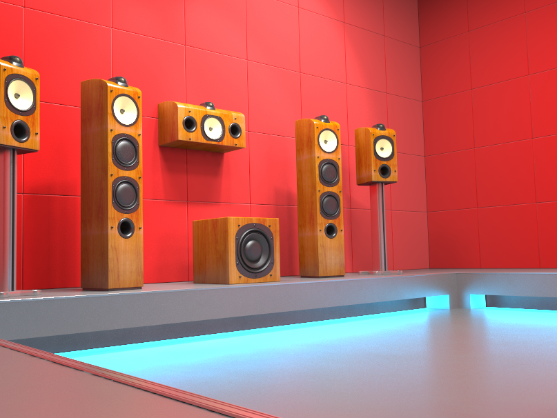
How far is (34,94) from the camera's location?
2719mm

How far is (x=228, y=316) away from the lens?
300 cm

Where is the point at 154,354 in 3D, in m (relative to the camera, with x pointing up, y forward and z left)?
(-0.60, 2.53, 0.51)

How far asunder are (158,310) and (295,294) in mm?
838

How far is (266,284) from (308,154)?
1.10m

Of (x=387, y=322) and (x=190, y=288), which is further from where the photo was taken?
(x=387, y=322)

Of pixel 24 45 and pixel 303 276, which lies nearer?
pixel 24 45

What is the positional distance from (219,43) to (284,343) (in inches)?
86.4

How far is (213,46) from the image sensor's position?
13.3 ft

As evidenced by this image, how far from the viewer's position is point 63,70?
3365mm

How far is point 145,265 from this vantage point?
3.60 metres

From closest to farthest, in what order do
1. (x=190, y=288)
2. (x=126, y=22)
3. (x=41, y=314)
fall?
(x=41, y=314) → (x=190, y=288) → (x=126, y=22)

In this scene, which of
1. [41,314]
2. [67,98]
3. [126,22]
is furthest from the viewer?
[126,22]

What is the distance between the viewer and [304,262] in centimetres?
396

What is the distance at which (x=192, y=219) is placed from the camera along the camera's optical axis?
3.84 m

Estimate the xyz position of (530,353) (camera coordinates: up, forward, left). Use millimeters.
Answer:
(-551, 2341, -961)

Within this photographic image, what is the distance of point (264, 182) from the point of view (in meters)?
4.25

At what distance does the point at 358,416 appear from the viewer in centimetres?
149

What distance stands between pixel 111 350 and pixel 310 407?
4.52 feet

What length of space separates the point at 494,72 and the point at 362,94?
3.57ft

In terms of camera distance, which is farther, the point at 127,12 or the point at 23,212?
the point at 127,12

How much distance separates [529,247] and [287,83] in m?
2.24

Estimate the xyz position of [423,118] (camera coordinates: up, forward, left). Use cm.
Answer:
(82, 552, -130)
